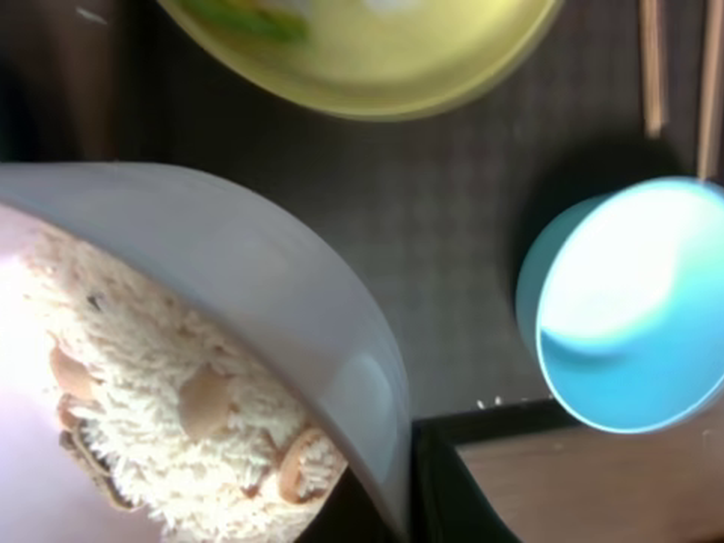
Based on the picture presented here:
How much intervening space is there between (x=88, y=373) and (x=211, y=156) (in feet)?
0.376

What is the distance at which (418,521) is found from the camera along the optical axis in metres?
0.066

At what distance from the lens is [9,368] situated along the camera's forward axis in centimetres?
12.5

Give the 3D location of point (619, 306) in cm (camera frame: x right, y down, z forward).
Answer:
(14.5, 2.0, 26.5)

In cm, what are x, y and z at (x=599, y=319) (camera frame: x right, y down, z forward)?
(13.3, 2.7, 26.5)

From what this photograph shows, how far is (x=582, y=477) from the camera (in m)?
0.292

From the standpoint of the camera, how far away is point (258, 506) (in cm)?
12.5

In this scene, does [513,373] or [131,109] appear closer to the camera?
[131,109]

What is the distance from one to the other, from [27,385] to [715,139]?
0.322m

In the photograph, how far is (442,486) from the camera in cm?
6.7

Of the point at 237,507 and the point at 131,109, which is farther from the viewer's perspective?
the point at 131,109

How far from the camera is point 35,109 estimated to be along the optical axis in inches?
7.90

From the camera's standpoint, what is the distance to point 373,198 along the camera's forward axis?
232 mm

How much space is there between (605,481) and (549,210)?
18.1cm

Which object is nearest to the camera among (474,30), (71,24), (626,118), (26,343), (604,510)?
(26,343)

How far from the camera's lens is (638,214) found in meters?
0.241

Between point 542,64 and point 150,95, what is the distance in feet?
0.583

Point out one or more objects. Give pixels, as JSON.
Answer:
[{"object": "bowl", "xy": [216, 258]}]
